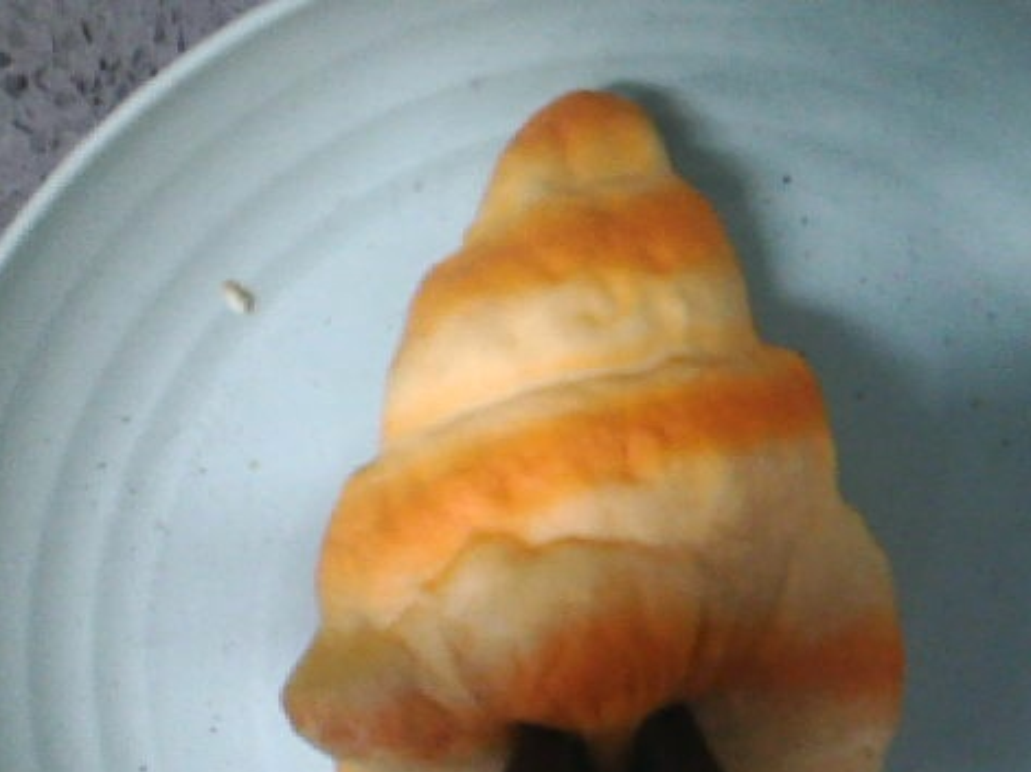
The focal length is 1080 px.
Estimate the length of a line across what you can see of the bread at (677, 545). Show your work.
Real size ≈ 6.7 cm
Edges: (383, 451), (895, 615)
Apparent size = sqrt((895 - 383)^2 + (615 - 451)^2) = 538 px
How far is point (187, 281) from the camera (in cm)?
14.5
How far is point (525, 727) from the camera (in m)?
0.109
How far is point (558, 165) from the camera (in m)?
0.134
